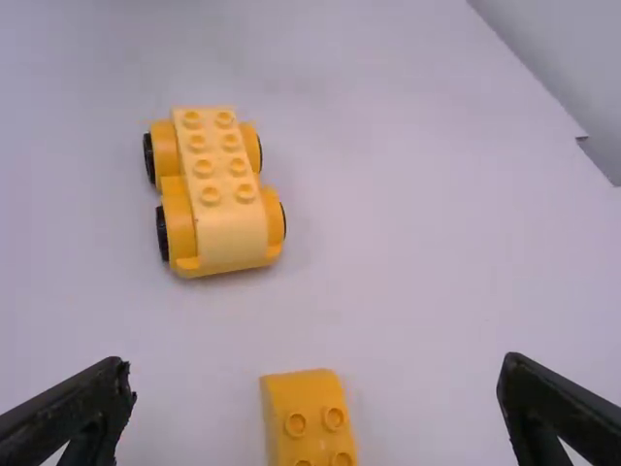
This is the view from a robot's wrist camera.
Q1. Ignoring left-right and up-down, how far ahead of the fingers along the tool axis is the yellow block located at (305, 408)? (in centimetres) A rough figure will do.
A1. 4 centimetres

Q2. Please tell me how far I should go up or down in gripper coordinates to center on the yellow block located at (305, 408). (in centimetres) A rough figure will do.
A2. Down 6 centimetres

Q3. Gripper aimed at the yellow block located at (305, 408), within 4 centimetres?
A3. No

